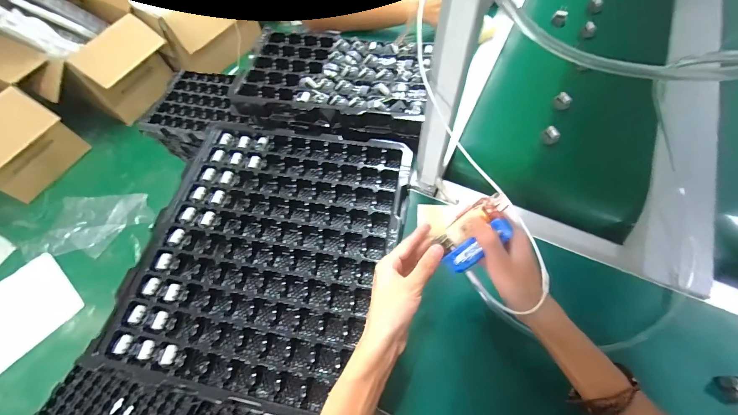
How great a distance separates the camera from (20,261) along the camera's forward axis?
1292 millimetres

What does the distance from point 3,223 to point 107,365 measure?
1.497 m

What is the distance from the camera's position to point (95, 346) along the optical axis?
40.5 cm

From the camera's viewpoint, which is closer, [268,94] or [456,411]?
[456,411]

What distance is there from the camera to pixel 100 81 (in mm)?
1375

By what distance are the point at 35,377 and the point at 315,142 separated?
4.417ft

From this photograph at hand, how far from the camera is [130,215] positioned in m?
1.425

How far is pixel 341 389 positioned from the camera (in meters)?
0.303

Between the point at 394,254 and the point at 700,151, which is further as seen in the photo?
the point at 700,151

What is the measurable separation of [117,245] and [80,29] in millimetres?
919

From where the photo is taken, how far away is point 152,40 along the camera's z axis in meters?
1.457

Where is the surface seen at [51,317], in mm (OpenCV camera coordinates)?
(-1388, 484, 1412)

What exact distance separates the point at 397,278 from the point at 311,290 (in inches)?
6.02

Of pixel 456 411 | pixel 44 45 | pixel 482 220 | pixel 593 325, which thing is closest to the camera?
pixel 482 220

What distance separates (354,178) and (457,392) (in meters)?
0.328

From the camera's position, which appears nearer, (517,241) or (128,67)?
(517,241)

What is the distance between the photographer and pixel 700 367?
0.394 m

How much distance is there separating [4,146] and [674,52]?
2105mm

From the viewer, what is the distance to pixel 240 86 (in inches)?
21.95

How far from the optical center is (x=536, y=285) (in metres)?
0.323

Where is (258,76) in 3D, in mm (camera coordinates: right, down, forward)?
(-197, -234, 577)

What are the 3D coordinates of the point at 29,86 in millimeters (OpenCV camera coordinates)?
(-1422, -508, 1350)

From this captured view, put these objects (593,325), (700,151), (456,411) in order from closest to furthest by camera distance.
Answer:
1. (456,411)
2. (593,325)
3. (700,151)
